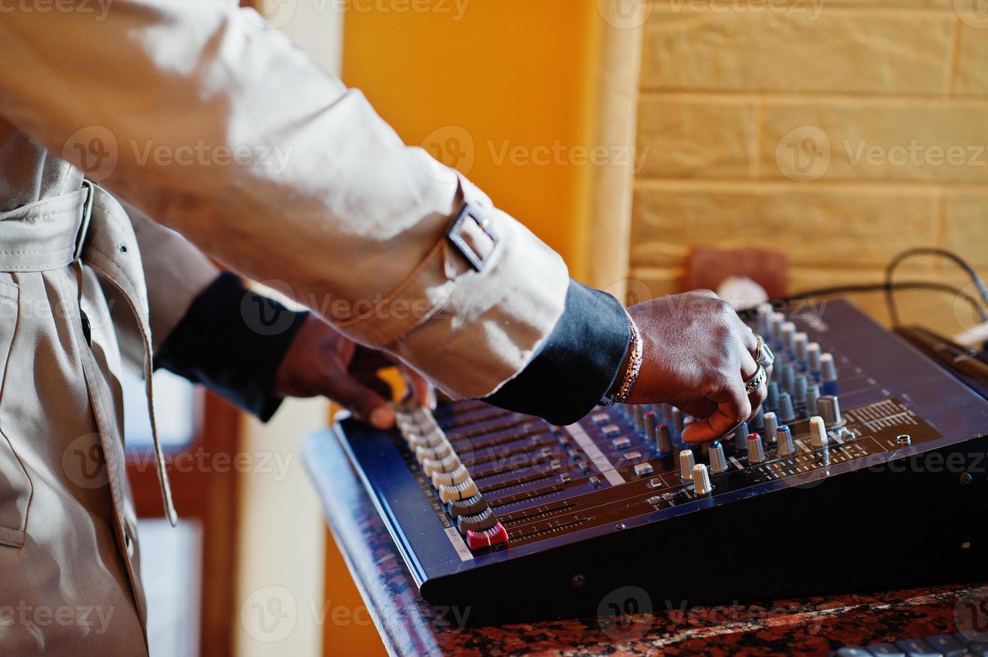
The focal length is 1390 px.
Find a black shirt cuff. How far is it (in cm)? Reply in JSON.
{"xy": [231, 343], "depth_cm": 127.1}
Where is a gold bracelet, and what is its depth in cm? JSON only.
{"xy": [630, 365], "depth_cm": 98.0}
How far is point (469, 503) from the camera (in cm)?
102.1
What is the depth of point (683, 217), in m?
1.507
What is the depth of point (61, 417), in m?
1.034
